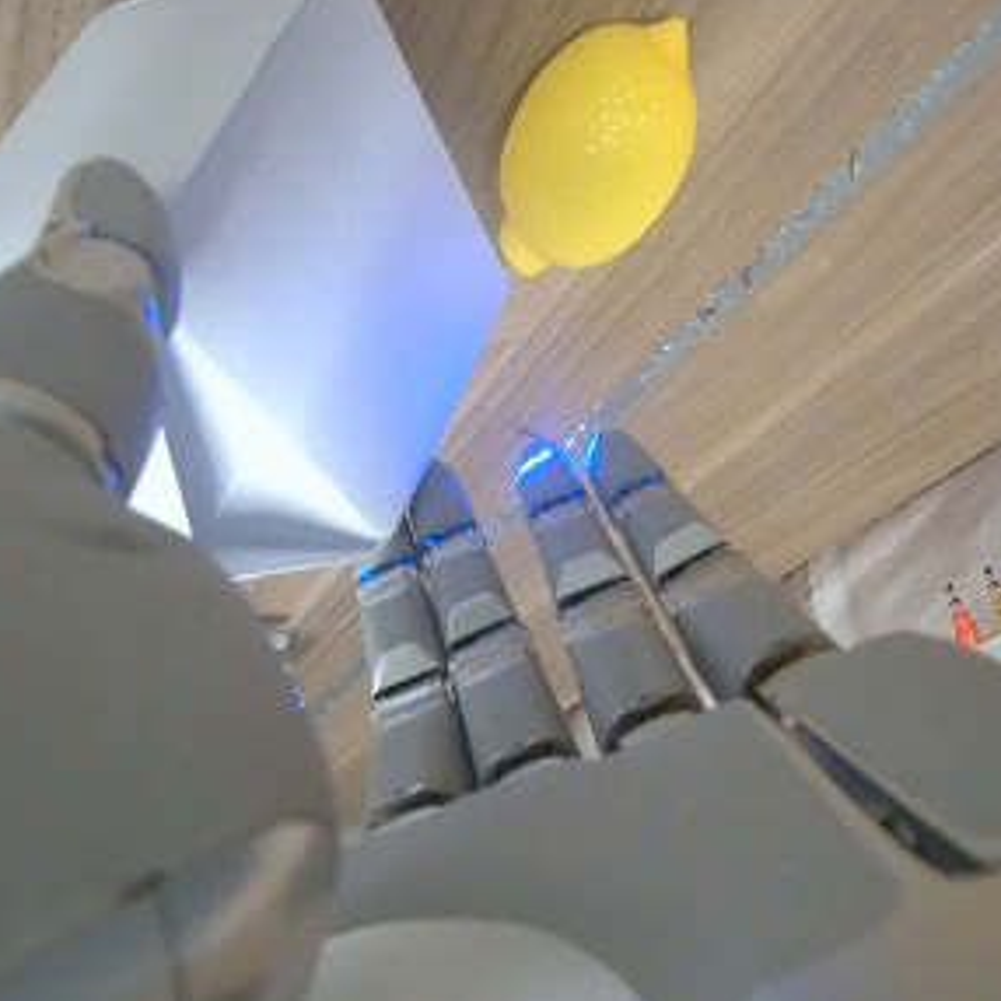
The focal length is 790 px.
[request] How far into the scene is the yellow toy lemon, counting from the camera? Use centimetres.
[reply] 24.9 centimetres, roughly.
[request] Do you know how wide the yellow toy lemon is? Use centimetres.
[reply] It measures about 6.2 centimetres.
